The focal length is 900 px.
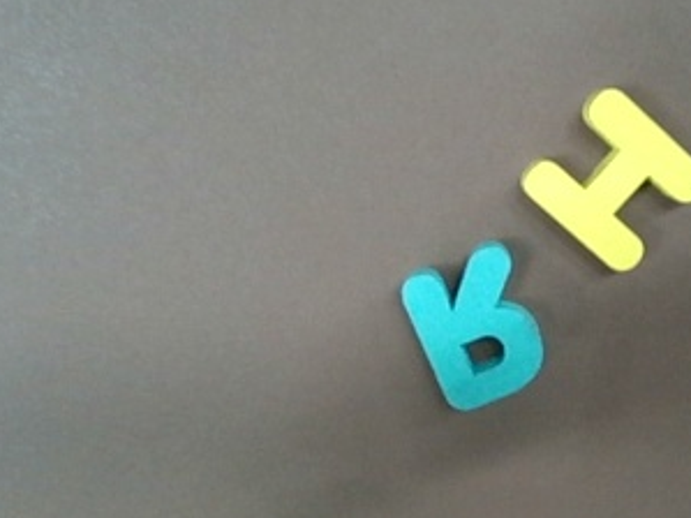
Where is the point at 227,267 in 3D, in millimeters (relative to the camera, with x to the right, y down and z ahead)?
(-26, 2, 209)

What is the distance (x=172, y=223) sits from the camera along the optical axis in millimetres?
208

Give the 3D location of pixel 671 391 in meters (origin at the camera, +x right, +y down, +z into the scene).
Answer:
(0.077, 0.032, 0.204)

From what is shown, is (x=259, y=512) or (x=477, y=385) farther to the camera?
(x=259, y=512)

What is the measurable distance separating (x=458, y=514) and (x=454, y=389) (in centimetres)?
3.7

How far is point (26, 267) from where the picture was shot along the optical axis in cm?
21.4

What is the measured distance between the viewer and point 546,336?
20.4 centimetres

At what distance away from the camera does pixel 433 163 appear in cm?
19.8

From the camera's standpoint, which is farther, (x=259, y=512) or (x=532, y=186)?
(x=259, y=512)

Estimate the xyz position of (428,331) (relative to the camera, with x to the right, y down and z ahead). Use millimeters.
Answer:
(19, 16, 200)

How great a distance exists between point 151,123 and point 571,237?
0.096m

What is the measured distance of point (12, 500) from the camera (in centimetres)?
22.8

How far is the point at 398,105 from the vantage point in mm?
196

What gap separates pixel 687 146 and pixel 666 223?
18 mm

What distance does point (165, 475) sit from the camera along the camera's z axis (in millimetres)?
222

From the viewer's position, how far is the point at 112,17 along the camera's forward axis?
19.9cm

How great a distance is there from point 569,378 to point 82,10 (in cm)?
13.4

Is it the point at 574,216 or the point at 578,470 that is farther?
the point at 578,470

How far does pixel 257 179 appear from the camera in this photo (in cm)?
20.4

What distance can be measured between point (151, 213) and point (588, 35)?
0.340 feet

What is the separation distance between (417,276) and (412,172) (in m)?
0.023
